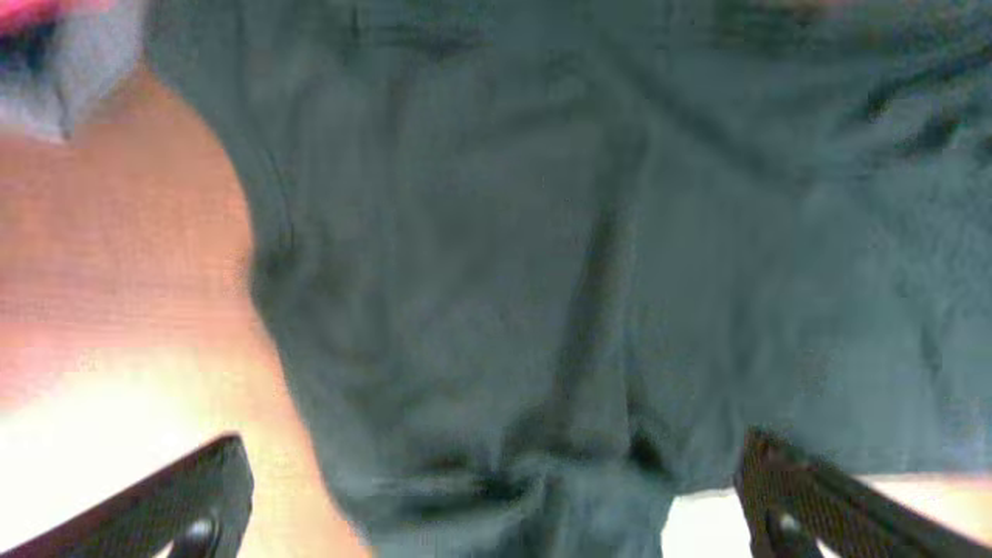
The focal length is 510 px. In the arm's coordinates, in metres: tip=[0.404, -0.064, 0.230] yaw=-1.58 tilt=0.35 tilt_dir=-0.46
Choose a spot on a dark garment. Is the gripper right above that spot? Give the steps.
Dark garment: pixel (622, 210)
Going straight down, the gripper lands at: (438, 280)
Gap right in the picture ≈ 0.126 m
Gap up in the picture ≈ 0.047 m
Picture right, in the arm's axes = (cos(yaw), sin(yaw)) = (cos(-1.58), sin(-1.58)) = (-0.009, -1.000)
Picture up, in the arm's axes = (-sin(yaw), cos(yaw)) = (1.000, -0.009)
Move = gap right × picture right + gap up × picture up = 0.126 × (-0.009, -1.000) + 0.047 × (1.000, -0.009) = (0.046, -0.126) m
New position = tip + move = (0.404, -0.064) + (0.046, -0.126) = (0.450, -0.190) m
Length of the move = √(0.046² + (-0.126)²) = 0.134 m
Lined up (within 0.02 m)? 0.134 ≥ 0.02, so no
